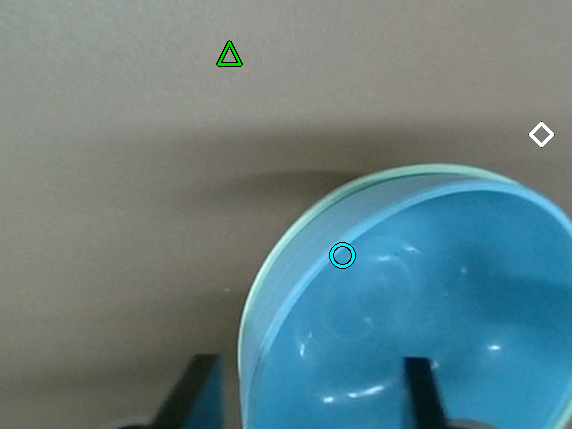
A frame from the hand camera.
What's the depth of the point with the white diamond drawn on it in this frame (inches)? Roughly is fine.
10
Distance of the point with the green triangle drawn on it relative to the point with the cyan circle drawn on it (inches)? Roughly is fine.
4
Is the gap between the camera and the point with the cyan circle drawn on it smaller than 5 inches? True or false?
False.
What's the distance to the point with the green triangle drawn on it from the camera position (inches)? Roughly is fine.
9
